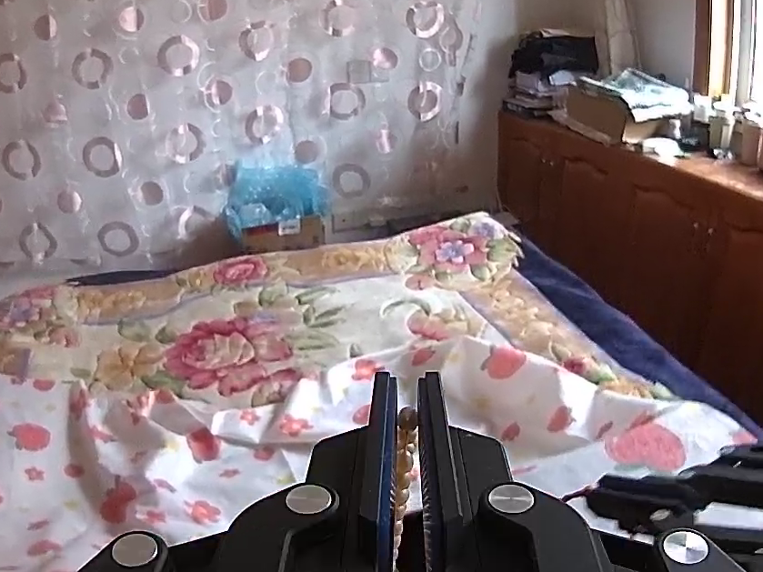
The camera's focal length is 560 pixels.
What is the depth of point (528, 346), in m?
1.120
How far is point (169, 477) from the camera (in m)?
0.723
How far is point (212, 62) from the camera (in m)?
1.853
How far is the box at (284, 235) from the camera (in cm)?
197.3
